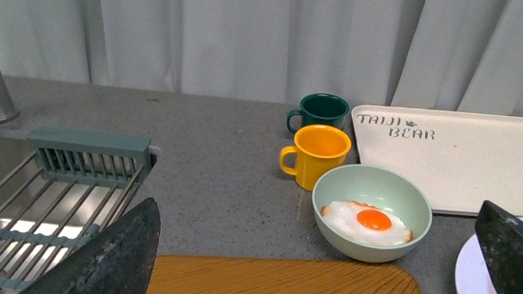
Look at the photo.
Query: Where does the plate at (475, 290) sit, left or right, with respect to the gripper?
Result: Right.
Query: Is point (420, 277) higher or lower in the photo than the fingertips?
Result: Lower.
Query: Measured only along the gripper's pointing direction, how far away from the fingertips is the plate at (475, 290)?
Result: 167 mm.
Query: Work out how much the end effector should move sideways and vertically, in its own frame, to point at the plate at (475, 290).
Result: Right by 182 mm, down by 243 mm.
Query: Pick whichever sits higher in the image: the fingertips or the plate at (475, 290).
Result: The fingertips.
